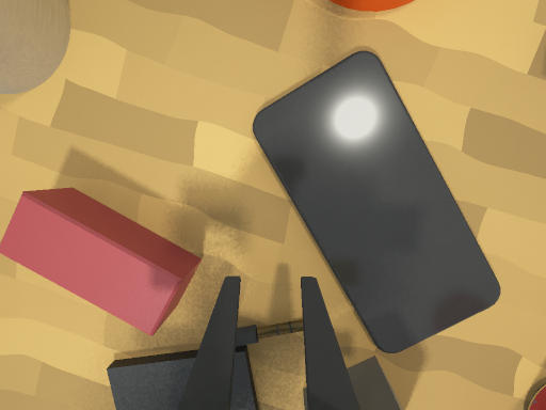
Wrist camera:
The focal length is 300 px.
Prompt: I want to know how far point (x=254, y=319) is from the plug seen at (x=256, y=332). In centimetres, please.
Response: 0.8 cm

Prompt: I want to know how far the phone seen at (x=376, y=203) is from the block seen at (x=99, y=255). In centimetres, please.
Response: 14.1 cm

Prompt: I want to know how far point (x=463, y=36) is from point (x=89, y=57). In centimetres, please.
Response: 20.2 cm

Prompt: I want to know how far point (x=515, y=192) is from point (x=460, y=126). In centimetres, please.
Response: 4.8 cm

